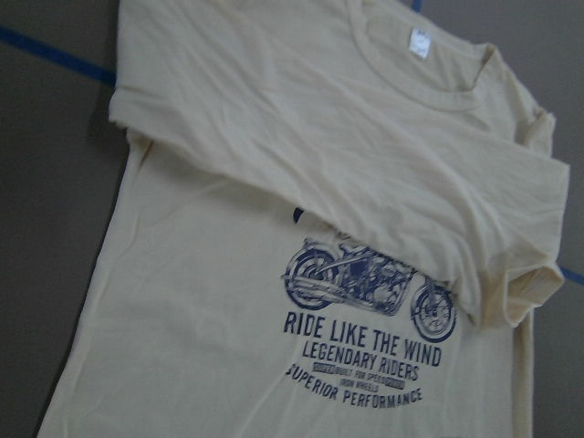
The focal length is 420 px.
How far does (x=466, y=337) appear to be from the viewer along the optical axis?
1.299 feet

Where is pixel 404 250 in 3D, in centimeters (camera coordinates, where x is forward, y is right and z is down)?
(36.9, 9.7, 2.5)

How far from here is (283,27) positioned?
13.47 inches

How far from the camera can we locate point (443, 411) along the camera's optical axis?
1.222 ft

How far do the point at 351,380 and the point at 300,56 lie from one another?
265 mm

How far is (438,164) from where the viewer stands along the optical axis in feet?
1.252

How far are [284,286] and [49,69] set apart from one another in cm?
21.7

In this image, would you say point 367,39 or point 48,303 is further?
point 367,39

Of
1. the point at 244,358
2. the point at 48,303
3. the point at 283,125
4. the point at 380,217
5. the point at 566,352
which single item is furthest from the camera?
the point at 566,352

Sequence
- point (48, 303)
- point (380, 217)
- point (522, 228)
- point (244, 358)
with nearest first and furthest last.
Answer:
point (48, 303) → point (244, 358) → point (380, 217) → point (522, 228)

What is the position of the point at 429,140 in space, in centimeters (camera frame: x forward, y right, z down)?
(39.2, 12.6, -7.4)

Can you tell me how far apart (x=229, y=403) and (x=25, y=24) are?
0.935 feet

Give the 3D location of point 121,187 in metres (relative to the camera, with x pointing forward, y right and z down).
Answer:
(0.285, -0.115, -0.023)

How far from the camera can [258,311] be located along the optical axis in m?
0.315

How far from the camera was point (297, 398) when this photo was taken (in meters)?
0.318

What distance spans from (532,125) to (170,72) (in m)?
0.364

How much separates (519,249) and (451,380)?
0.142 m

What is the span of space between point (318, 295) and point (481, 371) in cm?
18.8

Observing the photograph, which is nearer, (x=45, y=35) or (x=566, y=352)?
(x=45, y=35)

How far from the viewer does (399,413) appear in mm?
355

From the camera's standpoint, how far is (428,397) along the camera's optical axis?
14.45 inches

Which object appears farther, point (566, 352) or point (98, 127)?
point (566, 352)

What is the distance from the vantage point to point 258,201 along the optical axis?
323mm
